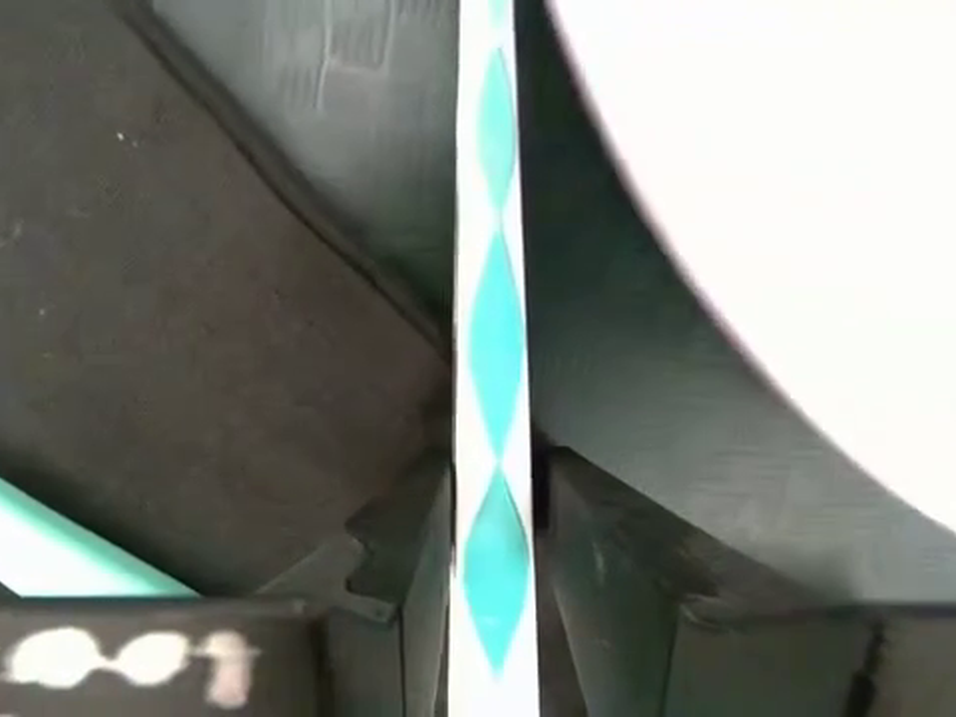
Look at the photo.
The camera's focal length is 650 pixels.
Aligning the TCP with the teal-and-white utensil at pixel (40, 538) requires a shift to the left.
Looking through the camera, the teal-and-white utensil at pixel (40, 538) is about 4.3 inches away.
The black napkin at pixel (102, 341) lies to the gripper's left.
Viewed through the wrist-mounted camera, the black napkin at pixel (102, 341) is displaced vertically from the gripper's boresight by 0.9 inches up.
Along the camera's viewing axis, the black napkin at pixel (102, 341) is 4.1 inches out.
